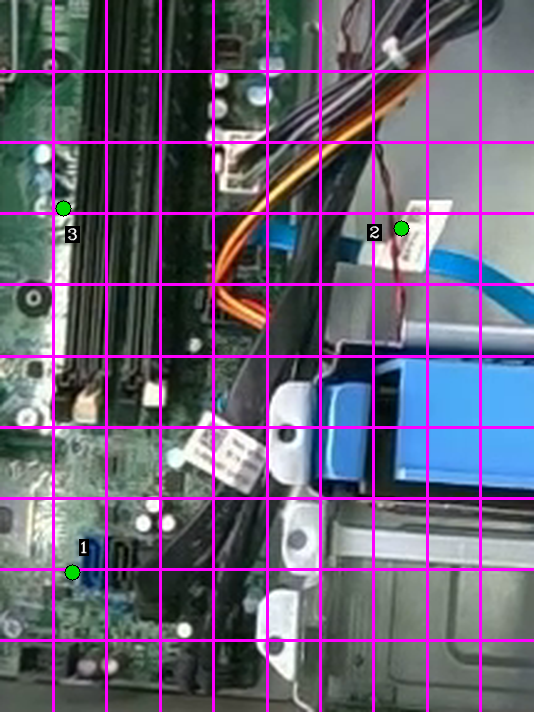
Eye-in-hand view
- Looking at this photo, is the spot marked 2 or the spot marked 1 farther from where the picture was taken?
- The spot marked 1.
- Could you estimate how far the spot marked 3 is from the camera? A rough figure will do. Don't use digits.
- Three hundred twenty-three millimetres.
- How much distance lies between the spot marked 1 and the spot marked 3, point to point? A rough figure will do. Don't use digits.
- One hundred sixteen millimetres.
